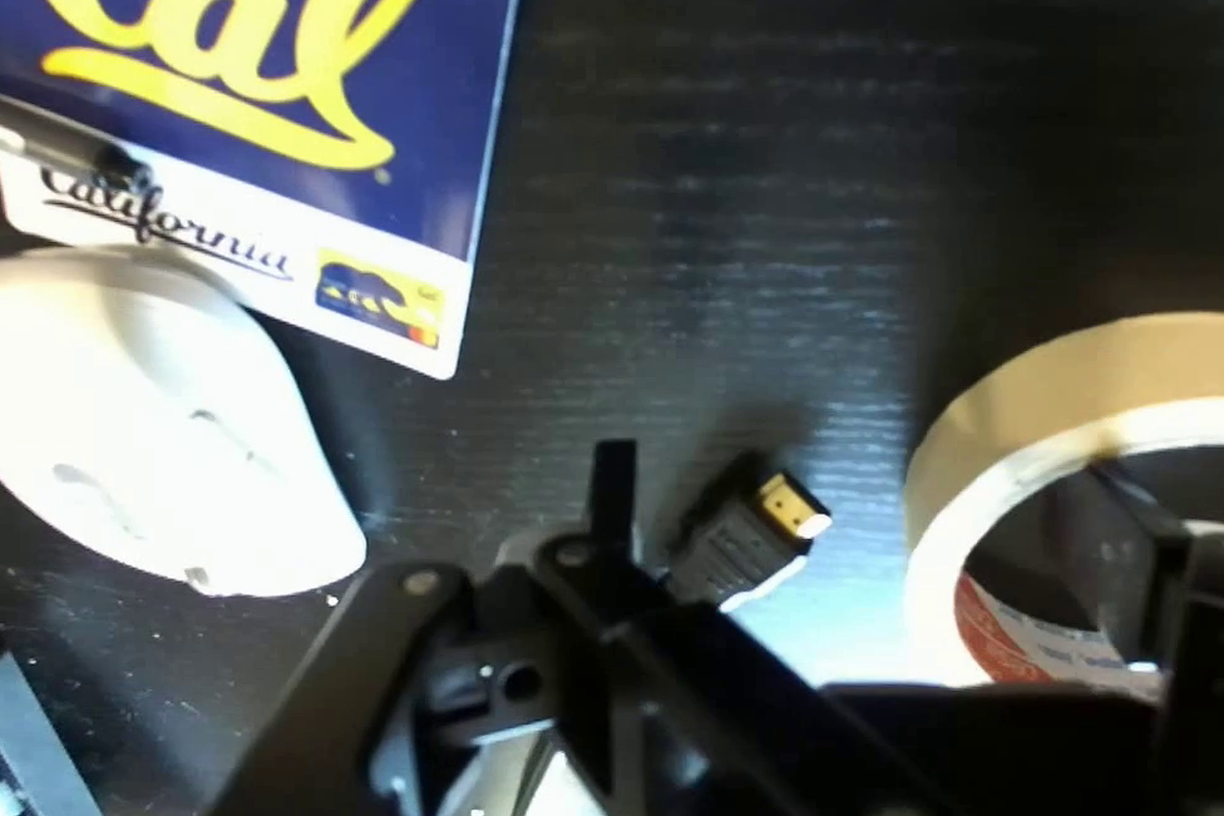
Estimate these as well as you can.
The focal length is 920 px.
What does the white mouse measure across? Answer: 6.4 centimetres.
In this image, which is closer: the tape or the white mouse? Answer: The tape.
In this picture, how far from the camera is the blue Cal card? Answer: 16.3 centimetres.
